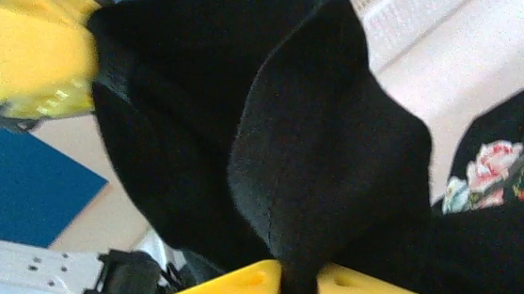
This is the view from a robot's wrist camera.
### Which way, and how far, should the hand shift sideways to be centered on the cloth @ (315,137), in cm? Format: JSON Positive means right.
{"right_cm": 0.3}

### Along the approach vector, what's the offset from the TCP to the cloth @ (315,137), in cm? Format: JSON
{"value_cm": 0.8}

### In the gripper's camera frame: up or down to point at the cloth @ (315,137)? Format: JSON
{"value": "up"}

